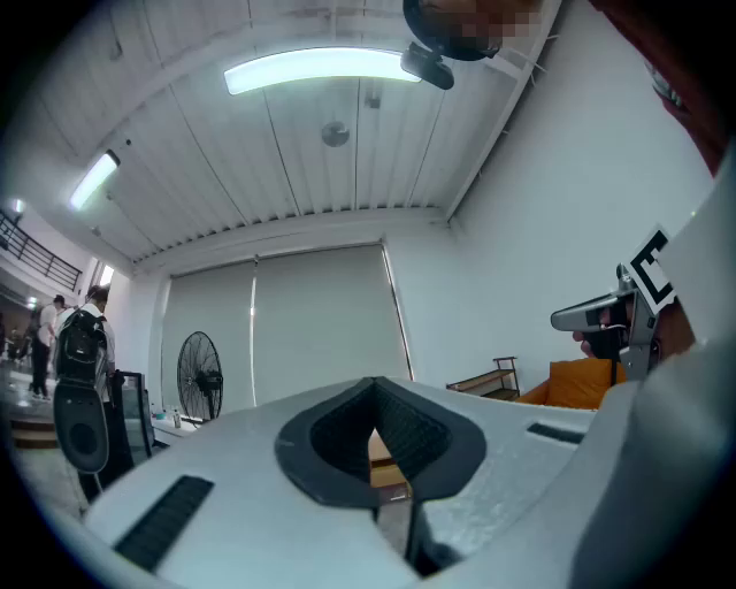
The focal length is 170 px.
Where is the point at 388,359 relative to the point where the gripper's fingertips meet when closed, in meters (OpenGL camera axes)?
(0.213, -0.684, -1.714)

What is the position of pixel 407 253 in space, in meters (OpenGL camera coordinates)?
(0.494, 0.491, -2.090)

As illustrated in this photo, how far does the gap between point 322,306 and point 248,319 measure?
36.98 inches

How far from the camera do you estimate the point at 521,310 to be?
1.373m

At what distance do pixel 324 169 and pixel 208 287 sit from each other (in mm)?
2218

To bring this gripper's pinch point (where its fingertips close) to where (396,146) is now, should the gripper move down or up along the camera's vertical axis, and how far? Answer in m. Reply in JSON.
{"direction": "up", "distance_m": 1.538}

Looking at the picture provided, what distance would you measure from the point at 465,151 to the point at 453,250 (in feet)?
4.093

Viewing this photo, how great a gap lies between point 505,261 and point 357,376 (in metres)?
2.007

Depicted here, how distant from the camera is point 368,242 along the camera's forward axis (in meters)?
2.337

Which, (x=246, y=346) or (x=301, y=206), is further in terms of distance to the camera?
(x=301, y=206)

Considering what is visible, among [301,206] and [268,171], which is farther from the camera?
[301,206]

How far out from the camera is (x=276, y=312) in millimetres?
1908

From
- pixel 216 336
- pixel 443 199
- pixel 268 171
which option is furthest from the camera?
pixel 443 199

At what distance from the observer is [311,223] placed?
206.8cm

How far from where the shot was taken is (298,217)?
209.4 cm

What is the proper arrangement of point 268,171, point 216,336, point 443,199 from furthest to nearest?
point 443,199, point 216,336, point 268,171

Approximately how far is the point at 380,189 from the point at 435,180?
71.7cm

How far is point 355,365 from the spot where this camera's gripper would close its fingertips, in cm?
182.2

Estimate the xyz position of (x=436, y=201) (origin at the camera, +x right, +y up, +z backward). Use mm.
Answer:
(985, 1316, -2222)

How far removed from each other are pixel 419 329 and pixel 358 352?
70.3 centimetres

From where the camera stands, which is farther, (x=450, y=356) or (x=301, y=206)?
(x=301, y=206)

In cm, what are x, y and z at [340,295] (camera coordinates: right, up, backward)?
(-32.6, -2.6, -205.3)

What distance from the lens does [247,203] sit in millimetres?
1691

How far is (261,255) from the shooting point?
2150 millimetres

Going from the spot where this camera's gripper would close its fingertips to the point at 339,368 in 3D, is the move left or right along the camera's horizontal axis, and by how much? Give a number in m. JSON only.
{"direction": "left", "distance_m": 0.311}

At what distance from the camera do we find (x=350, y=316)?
1963 mm

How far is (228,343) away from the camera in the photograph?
171.0 cm
